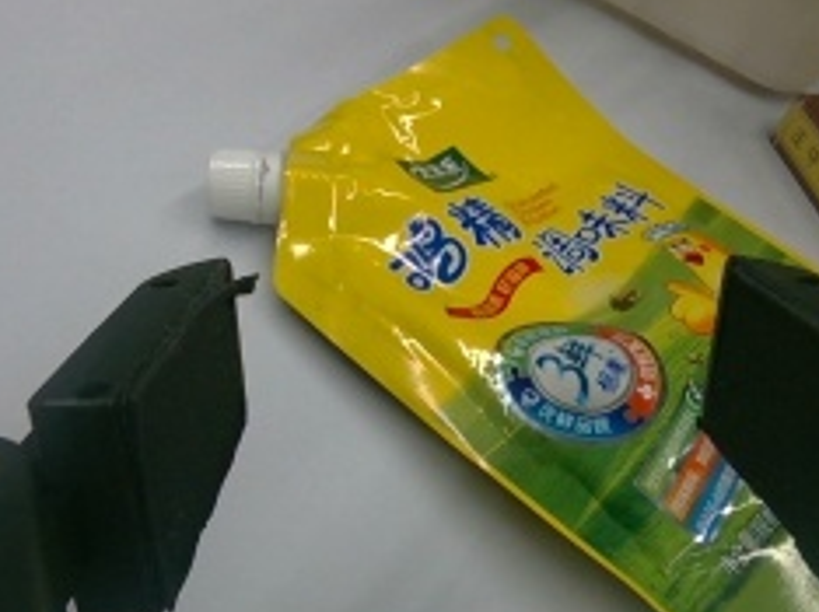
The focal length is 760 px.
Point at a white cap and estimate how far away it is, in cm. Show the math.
Location: (243, 169)
Opposite edges: (241, 218), (246, 151)
Size in pixels = sqrt((246 - 241)^2 + (218 - 151)^2) = 67 px
Actual size ≈ 1.8 cm
Depth = focal length * actual size / size in pixels = 760 * 1.8 / 67 = 20.4 cm
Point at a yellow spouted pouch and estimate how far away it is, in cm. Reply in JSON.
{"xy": [502, 253], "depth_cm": 21.5}
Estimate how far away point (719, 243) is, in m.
0.245
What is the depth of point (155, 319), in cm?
9.0
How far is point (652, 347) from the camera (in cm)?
19.3
